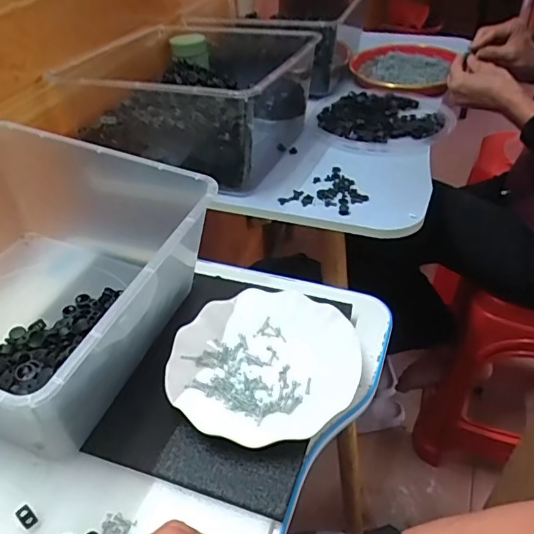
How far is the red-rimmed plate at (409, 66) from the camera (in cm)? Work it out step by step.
Edge pixels: (350, 61), (448, 72)
Real span ≈ 20.2 cm
Apparent span = √((448 - 350)² + (72 - 61)²) = 99 px
Focal length ≈ 500 px
Depth = focal length · real span / apparent span = 500 · 20.2 / 99 = 102.0 cm
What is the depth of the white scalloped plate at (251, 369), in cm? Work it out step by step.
Edge pixels: (166, 369), (362, 369)
Real span ≈ 19.8 cm
Apparent span = 362 - 166 = 196 px
Depth = focal length · real span / apparent span = 500 · 19.8 / 196 = 50.5 cm
